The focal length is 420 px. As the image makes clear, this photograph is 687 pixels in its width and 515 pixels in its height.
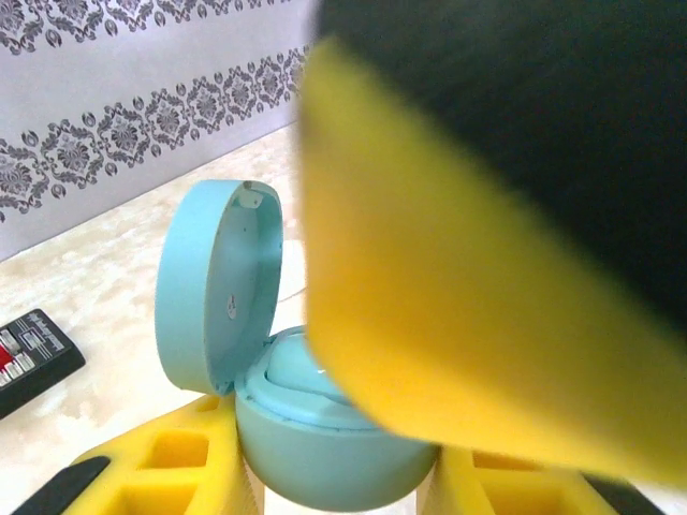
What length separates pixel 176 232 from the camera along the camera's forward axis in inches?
2.49

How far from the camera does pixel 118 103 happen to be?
460mm

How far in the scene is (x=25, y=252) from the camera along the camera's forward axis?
419 millimetres

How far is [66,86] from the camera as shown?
1.364ft

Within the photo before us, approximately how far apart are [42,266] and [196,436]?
41.5 cm

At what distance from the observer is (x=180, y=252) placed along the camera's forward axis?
61mm

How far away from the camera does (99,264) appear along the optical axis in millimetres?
389

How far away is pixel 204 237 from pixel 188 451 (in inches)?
1.42

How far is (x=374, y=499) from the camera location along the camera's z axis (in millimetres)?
65

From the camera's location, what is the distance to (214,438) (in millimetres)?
67

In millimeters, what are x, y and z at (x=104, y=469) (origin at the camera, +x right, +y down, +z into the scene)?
(-33, 30, 59)

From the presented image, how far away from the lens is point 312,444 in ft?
0.201

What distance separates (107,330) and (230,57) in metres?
0.405

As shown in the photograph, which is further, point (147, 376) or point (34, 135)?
point (34, 135)

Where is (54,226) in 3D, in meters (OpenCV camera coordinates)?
(-0.298, -0.036, 0.442)

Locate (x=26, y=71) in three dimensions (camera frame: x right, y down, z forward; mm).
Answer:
(-288, -176, 388)

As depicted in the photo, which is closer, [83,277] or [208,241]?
[208,241]

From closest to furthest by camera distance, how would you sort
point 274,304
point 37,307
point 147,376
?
point 274,304 → point 147,376 → point 37,307

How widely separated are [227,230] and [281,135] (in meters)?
0.586

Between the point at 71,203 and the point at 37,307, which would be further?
the point at 71,203

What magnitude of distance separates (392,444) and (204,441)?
0.099 feet

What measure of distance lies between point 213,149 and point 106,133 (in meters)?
0.143

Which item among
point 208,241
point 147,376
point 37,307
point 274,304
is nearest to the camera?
point 208,241
